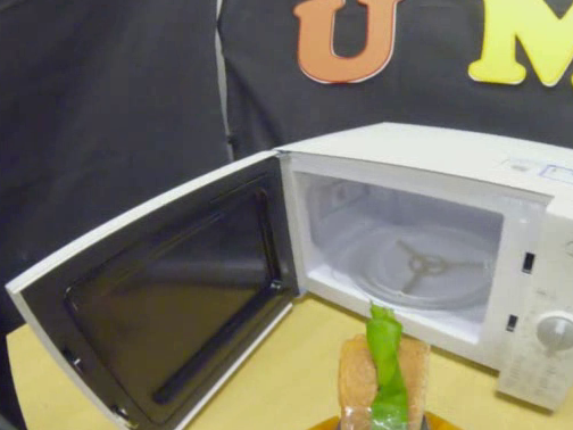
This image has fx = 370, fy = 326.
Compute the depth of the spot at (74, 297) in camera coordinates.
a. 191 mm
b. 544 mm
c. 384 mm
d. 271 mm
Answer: d
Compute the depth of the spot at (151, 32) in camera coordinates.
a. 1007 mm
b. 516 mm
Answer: a
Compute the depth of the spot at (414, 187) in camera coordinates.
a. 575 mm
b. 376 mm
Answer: b
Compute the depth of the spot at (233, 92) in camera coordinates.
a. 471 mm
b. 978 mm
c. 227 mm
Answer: b
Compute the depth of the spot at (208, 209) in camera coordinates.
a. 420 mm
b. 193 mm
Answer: a
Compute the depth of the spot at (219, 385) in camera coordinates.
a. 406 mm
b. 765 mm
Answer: a
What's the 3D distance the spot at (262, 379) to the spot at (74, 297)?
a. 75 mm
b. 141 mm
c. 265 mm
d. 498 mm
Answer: c
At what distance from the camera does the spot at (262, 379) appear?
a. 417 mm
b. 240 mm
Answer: a
